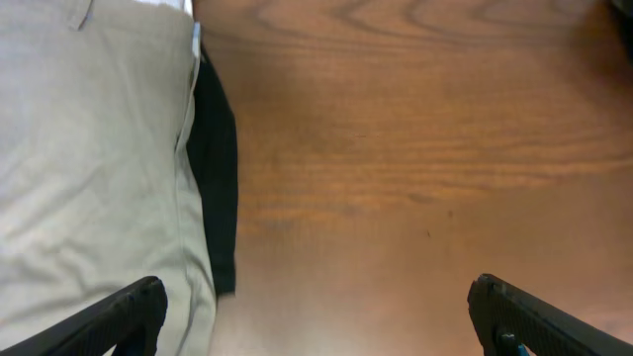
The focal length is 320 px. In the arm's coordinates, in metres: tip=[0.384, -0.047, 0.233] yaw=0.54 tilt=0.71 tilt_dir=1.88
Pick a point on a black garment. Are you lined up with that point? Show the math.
Black garment: at (212, 144)
Spot straight below the gripper: (270, 265)
Error right in the image ≈ -0.065 m
Error up in the image ≈ 0.117 m
Image right, in the arm's axes = (cos(yaw), sin(yaw)) = (cos(0.54), sin(0.54)) = (0.858, 0.514)
Image up, in the arm's axes = (-sin(yaw), cos(yaw)) = (-0.514, 0.858)
Move = error right × image right + error up × image up = -0.065 × (0.858, 0.514) + 0.117 × (-0.514, 0.858) = (-0.116, 0.067) m
New position = tip + move = (0.384, -0.047) + (-0.116, 0.067) = (0.268, 0.020) m
Length of the move = √((-0.116)² + 0.067²) = 0.134 m
Lined up (within 0.02 m)? 0.134 ≥ 0.02, so no
